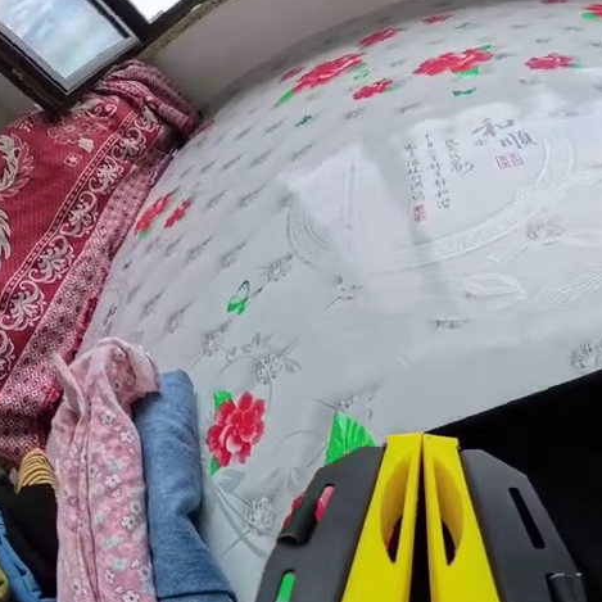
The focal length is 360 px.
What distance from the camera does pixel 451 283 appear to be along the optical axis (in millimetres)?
295

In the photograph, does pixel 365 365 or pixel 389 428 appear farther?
pixel 365 365

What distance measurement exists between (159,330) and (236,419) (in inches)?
10.52

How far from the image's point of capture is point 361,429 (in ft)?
0.862

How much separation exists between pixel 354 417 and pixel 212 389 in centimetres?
19.2

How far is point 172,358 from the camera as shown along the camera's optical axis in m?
0.492

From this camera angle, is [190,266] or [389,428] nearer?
[389,428]

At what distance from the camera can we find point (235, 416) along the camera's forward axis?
0.357 meters

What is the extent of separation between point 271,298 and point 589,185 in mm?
351

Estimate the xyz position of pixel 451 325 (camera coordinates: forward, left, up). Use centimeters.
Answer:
(27.0, -11.6, -1.5)

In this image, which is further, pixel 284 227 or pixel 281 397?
pixel 284 227

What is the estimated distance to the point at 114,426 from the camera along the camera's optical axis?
288 mm

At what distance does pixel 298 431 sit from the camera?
29.9 cm

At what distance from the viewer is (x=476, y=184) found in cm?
35.6

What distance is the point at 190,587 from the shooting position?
210 mm

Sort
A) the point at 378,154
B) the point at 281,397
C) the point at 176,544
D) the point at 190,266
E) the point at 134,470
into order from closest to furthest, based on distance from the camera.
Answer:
the point at 176,544
the point at 134,470
the point at 281,397
the point at 378,154
the point at 190,266

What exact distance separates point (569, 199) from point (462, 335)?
17.9 centimetres

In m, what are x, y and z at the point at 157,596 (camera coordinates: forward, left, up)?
(0.211, 0.130, -0.200)

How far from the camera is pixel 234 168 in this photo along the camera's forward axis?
77.1cm

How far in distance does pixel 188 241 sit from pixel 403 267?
463mm

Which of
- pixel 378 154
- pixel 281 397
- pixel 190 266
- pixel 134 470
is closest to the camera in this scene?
pixel 134 470

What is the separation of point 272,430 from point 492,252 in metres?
0.250

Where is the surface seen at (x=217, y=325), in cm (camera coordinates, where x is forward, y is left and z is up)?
(46.5, 10.4, -2.6)
